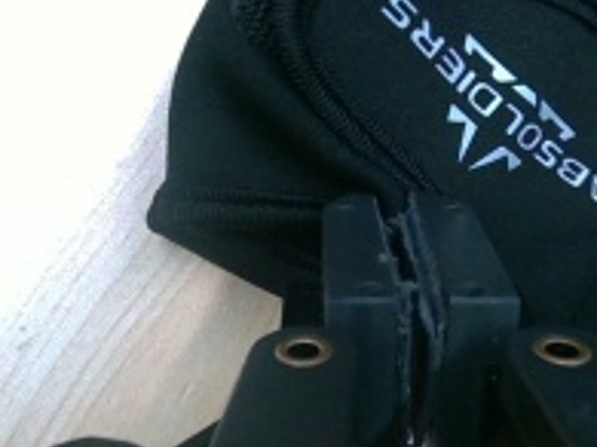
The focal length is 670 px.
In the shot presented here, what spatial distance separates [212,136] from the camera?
108 mm

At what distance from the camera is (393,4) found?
12.1 cm

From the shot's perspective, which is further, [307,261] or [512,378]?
[307,261]

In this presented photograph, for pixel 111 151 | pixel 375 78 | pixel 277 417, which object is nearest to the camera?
pixel 277 417

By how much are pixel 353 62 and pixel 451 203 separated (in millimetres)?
27

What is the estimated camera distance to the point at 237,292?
0.123 meters

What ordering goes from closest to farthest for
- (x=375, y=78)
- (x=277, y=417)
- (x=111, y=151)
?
(x=277, y=417), (x=375, y=78), (x=111, y=151)

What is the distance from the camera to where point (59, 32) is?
13.8cm

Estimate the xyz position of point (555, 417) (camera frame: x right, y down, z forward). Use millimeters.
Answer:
(25, 19, 62)

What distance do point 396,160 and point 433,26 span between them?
3.1 centimetres

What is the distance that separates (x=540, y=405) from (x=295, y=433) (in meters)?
0.024

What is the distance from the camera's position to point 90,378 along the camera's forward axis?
0.124 meters

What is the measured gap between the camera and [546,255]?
11.1cm

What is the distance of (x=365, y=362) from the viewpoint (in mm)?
82

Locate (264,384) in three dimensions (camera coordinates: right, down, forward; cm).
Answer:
(-0.3, 1.7, 7.1)

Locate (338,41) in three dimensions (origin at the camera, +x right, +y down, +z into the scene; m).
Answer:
(0.006, -0.028, 0.106)

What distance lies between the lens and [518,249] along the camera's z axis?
0.363 feet

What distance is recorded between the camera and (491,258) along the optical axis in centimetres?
8.6

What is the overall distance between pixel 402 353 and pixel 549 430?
0.98 inches

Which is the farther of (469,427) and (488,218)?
(488,218)

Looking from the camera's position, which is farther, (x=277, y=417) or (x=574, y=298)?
(x=574, y=298)

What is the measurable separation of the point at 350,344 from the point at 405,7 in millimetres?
70
